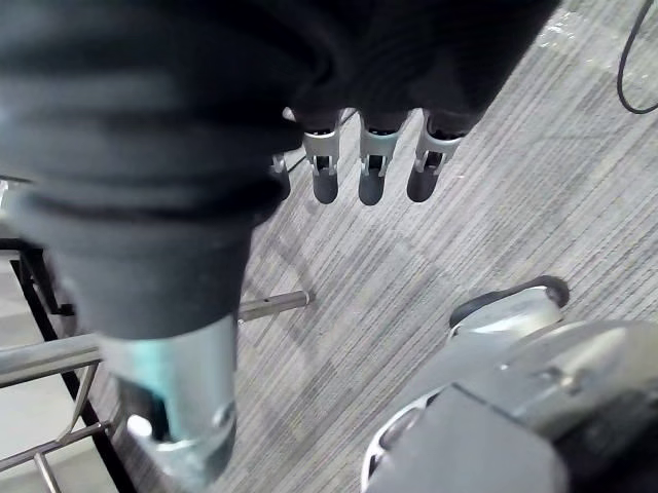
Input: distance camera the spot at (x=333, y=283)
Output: 69.0 cm
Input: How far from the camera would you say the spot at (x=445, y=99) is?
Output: 7.1 cm
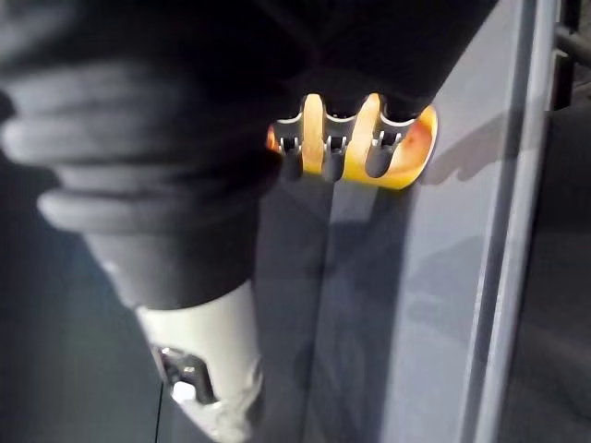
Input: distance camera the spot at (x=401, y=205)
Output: 23.7 cm
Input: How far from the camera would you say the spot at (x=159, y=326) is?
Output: 6.7 cm
